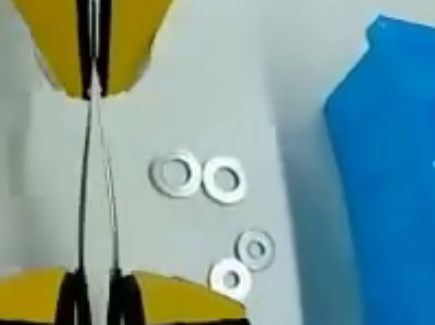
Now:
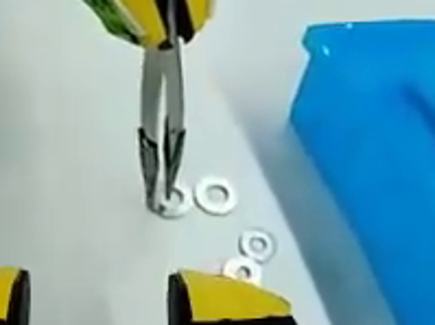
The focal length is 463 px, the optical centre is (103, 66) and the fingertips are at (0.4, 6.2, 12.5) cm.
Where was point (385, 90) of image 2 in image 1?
[430, 108]
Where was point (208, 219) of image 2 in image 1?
[211, 207]
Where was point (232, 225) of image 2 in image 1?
[234, 221]
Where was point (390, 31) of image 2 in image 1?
out of view
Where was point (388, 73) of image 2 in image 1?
out of view
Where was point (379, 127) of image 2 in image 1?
[412, 148]
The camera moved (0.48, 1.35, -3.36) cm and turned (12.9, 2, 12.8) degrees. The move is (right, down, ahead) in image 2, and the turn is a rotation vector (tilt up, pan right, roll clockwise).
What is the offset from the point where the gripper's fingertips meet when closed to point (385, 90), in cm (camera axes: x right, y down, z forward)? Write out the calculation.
In image 1: (430, 108)
Lens distortion: too large to triangulate
Depth by eye ≈ 23.6 cm
Right of the camera ≈ 16.6 cm
Down from the camera ≈ 1.4 cm
Offset = (right, down, depth) − fingertips = (16.6, 1.4, 23.6) − (0.4, 6.2, 12.5) = (16.2, -4.8, 11.1) cm
Between the fingers? no
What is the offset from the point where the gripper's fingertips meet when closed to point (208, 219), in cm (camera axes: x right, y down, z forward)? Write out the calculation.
In image 1: (211, 207)
Lens distortion: large, but it has little effect on this depth
Corrected for the turn = (211, 207) rotated by (-12.9, -2, -12.8) degrees = (247, 299)
Parallax in y = 299 − 219 = 80 px
Pixels from centre = 299 − 66 = 233 px
Depth = (focal length × move down − pixels from centre × move ahead) ÷ parallax = (463 × 1.35 − 233 × (-3.36)) ÷ 80 = (625.05 − (-782.88)) ÷ 80 = 1407.93 ÷ 80 = 17.6 cm
Right of the camera ≈ 4.3 cm
Down from the camera ≈ 6.2 cm
Offset = (right, down, depth) − fingertips = (4.3, 6.2, 17.6) − (0.4, 6.2, 12.5) = (3.9, 0.0, 5.1) cm
Between the fingers? no
